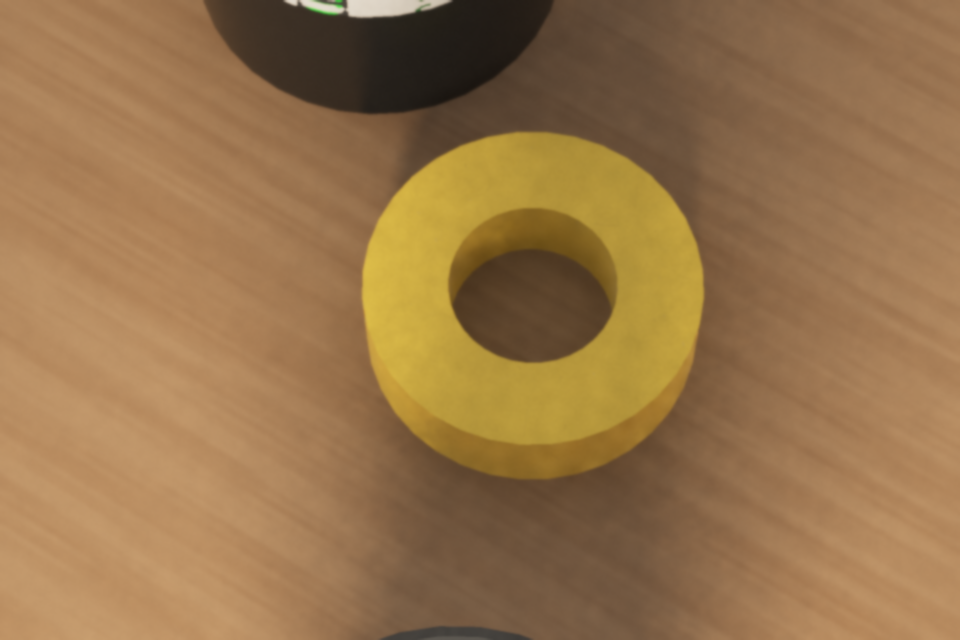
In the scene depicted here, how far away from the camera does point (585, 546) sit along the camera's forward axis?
50.2cm

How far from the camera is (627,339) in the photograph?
497 millimetres

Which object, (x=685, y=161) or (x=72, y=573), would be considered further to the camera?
(x=685, y=161)

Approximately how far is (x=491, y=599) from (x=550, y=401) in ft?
0.13

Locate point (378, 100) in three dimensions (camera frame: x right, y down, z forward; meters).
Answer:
(-0.020, -0.044, 0.532)

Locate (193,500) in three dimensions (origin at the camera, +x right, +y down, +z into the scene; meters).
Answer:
(-0.054, 0.034, 0.506)

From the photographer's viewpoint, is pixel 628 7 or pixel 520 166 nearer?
pixel 520 166

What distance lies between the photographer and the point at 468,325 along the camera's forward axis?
519mm

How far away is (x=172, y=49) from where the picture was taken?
0.54 metres

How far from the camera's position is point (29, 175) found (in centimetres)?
53.3

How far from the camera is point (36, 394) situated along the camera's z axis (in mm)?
514

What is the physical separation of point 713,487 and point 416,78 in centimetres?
9.9

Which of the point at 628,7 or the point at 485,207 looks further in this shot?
the point at 628,7

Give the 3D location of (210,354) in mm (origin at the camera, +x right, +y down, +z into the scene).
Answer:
(-52, 7, 517)

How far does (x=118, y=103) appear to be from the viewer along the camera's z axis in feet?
1.77

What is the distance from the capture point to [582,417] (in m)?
0.49

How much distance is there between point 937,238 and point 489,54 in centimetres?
9.6

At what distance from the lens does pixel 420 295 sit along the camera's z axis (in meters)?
0.50

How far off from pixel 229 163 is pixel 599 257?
0.08 m

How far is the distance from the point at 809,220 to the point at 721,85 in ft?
0.11

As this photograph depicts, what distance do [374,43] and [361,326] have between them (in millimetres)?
55
